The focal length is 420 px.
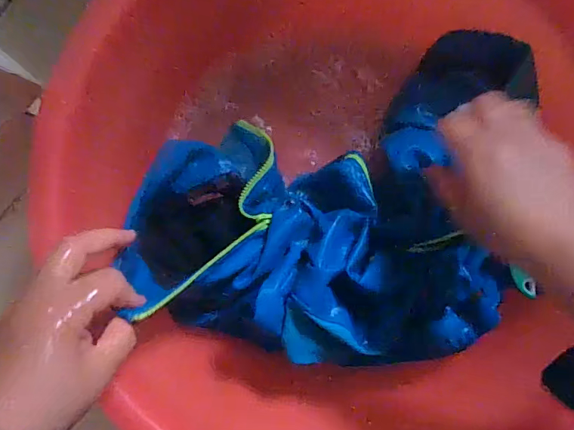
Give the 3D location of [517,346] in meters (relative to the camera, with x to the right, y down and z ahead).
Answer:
(0.211, 0.121, 0.378)

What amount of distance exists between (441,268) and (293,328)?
0.148m

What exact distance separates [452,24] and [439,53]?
1.12 inches

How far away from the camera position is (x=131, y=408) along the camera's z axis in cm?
32.5

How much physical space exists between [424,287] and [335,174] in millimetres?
135

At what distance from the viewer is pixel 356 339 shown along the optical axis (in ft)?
1.207

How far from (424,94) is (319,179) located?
14.4cm

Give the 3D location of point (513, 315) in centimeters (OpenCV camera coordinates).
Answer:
(20.9, 9.3, 38.1)

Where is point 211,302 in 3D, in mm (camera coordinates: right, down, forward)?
(-72, 84, 403)

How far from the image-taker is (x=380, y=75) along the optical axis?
17.67 inches

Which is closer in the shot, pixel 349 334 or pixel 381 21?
pixel 349 334

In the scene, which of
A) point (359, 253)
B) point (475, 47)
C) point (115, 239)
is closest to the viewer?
point (115, 239)

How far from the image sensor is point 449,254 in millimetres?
385

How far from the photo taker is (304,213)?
1.341 feet

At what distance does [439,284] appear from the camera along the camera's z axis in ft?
1.283

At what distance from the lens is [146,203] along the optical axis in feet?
1.310

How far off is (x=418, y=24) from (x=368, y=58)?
5.9cm

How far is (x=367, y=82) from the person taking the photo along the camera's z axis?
454mm

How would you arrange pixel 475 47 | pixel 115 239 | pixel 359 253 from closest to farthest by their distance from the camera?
pixel 115 239 → pixel 359 253 → pixel 475 47

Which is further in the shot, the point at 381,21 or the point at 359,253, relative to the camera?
the point at 381,21

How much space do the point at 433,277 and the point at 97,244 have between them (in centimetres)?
28.5

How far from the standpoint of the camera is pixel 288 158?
19.01 inches
